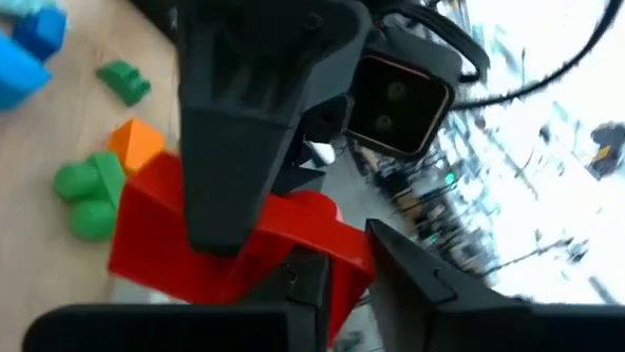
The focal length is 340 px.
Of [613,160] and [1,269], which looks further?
[613,160]

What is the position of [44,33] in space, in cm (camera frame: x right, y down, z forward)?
(-21.1, -11.3, 26.7)

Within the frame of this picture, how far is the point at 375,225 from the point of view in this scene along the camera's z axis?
0.322ft

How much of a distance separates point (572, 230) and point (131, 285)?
12.508ft

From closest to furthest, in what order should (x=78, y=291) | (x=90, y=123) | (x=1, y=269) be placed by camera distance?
(x=1, y=269) → (x=78, y=291) → (x=90, y=123)

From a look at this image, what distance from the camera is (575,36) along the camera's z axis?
285.6 cm

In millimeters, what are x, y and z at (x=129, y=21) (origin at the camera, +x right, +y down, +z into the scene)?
(-237, -200, 439)

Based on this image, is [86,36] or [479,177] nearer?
[86,36]

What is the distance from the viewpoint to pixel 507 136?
3.793 metres

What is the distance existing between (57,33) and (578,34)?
371.0cm

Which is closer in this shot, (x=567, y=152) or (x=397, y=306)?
(x=397, y=306)

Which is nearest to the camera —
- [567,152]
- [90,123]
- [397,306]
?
[397,306]

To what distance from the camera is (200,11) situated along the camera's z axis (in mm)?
99

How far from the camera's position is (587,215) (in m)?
2.960

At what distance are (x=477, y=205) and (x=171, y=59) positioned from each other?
4.093m

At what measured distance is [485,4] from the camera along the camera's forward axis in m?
3.734

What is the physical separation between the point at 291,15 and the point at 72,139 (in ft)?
0.868

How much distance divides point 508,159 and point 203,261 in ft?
14.086

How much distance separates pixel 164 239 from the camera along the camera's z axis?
0.278ft

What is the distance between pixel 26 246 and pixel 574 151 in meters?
3.819

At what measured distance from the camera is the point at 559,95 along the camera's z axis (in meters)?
3.186

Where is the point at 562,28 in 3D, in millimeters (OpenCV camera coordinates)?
(2201, -1302, 2972)

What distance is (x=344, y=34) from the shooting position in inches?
4.13
